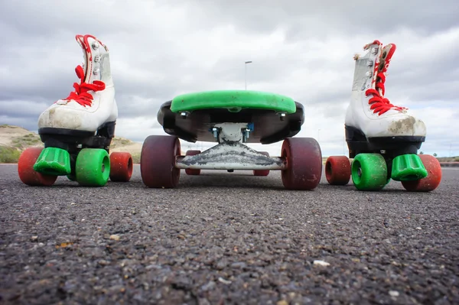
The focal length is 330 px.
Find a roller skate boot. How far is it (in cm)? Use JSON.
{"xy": [79, 128], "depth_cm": 42.4}
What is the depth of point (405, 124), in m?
0.417
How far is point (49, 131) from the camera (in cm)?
40.3
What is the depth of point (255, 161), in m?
0.415
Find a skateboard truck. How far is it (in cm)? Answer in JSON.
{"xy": [230, 152], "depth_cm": 42.3}
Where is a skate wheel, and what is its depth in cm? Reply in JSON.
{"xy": [160, 161], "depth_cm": 41.3}
